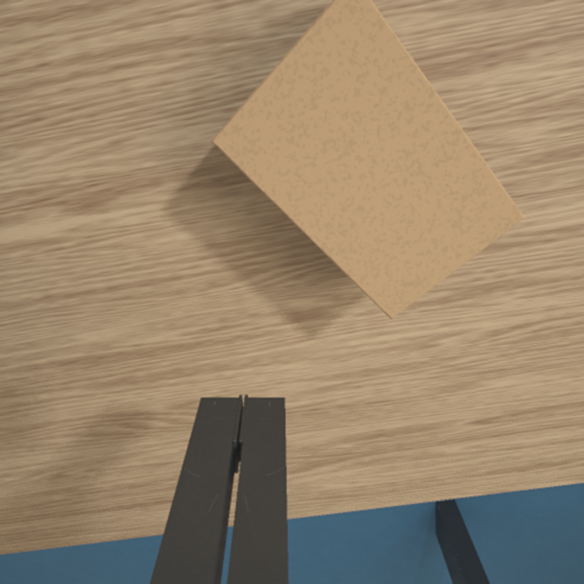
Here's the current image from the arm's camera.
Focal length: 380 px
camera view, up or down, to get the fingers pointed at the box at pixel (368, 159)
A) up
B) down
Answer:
A
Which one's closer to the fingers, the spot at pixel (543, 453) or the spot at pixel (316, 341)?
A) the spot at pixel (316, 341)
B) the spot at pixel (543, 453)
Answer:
A
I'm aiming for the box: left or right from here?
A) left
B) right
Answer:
B
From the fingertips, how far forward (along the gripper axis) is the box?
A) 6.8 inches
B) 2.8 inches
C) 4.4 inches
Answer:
B
